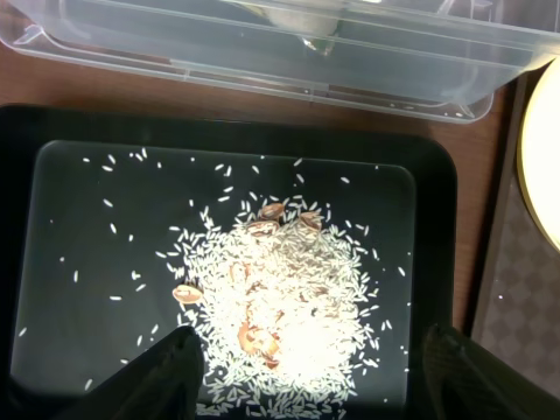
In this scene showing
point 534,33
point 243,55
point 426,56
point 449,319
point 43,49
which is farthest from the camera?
point 43,49

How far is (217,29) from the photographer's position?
0.202 meters

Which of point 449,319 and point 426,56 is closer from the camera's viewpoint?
point 426,56

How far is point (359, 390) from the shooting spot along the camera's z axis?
0.777 feet

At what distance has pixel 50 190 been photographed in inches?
9.87

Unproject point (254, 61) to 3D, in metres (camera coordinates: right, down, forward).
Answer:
(-0.015, -0.092, 0.237)

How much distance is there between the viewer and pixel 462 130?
0.250 m

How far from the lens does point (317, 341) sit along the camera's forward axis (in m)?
0.238

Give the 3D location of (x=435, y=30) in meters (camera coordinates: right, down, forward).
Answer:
(0.065, -0.075, 0.153)

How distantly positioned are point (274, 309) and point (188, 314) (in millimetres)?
54

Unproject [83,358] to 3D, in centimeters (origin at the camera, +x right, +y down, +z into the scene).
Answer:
(-12.1, 9.2, 24.3)

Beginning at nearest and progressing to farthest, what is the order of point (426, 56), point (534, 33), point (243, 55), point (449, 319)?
point (534, 33), point (426, 56), point (449, 319), point (243, 55)

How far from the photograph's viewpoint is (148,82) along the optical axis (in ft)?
0.842

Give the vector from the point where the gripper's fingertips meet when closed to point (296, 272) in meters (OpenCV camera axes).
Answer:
(0.004, 0.006, 0.147)

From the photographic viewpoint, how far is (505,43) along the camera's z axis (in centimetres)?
15.5

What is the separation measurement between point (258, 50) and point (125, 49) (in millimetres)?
92

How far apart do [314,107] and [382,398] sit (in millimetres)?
194

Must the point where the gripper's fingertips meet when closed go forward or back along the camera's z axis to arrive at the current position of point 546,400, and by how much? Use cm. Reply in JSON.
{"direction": "back", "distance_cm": 4.0}

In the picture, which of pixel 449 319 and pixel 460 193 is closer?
pixel 449 319

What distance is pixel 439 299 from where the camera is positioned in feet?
0.720

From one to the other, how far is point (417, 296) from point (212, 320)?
13.1 centimetres

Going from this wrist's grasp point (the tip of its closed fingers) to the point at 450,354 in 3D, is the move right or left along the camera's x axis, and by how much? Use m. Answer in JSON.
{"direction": "right", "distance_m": 0.030}

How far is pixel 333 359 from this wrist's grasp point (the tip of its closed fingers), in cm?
15.8

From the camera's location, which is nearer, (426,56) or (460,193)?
(426,56)

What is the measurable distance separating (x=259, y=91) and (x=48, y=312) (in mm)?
193

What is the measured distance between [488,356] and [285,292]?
177 mm

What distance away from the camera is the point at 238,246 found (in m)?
0.244
